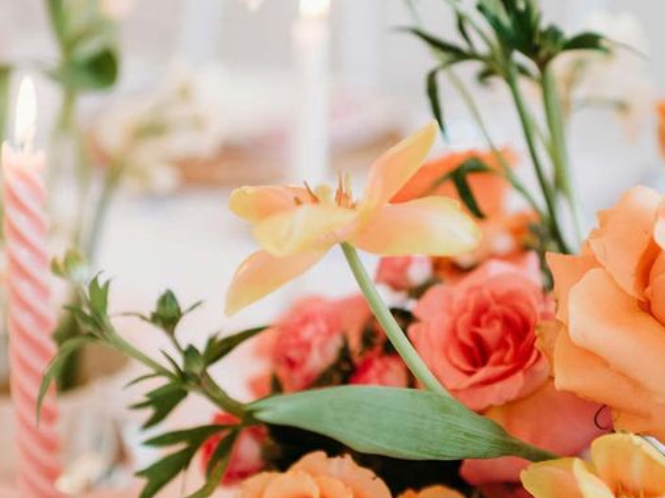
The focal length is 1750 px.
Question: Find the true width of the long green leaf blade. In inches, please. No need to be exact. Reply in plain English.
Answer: Roughly 1 inch.

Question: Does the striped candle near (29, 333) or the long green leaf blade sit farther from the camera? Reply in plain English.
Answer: The striped candle is further away.

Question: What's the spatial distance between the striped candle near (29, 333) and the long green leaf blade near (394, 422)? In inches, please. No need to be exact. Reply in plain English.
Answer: I'd say 8 inches.

